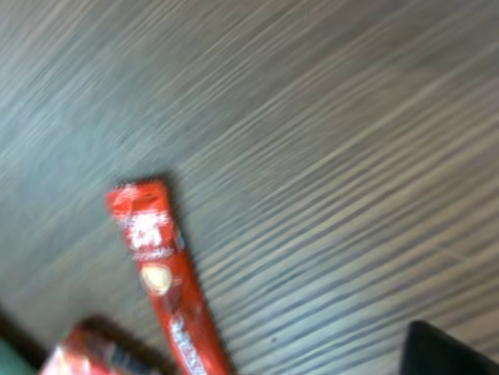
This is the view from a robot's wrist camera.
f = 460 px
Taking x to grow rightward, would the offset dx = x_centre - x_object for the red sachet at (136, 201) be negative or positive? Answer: positive
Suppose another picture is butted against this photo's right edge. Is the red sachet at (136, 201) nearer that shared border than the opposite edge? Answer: no
